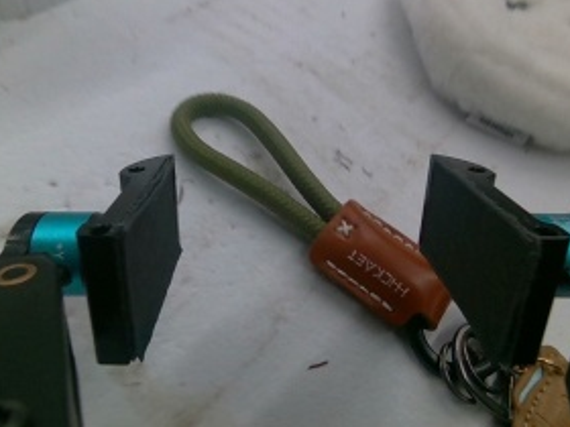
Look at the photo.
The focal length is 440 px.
longest side of the orange tag seen at (365, 255): 3.9 cm
grip width for the orange tag seen at (365, 255): 2.2 cm
